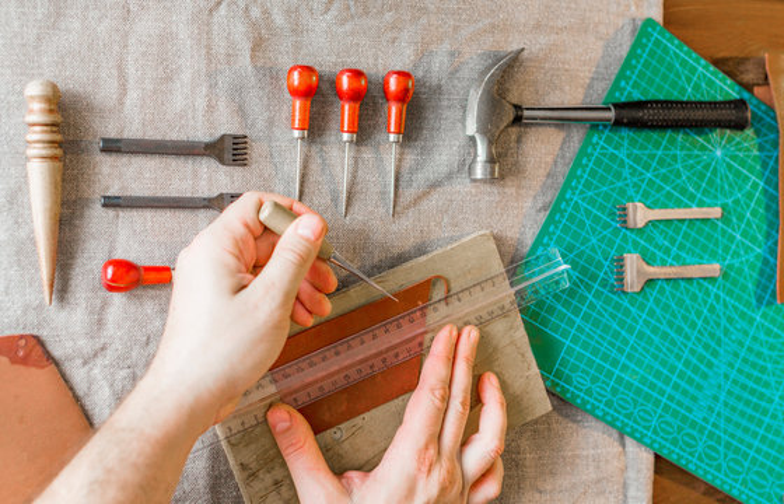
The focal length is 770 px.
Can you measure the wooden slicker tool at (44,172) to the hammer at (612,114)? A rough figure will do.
18 inches

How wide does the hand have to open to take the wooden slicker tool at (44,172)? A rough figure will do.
1 inch

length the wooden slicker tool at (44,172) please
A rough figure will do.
7 inches

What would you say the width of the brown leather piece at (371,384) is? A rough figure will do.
3 inches

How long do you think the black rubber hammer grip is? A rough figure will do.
4 inches

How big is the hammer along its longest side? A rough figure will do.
9 inches

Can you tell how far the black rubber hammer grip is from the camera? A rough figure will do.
25 inches

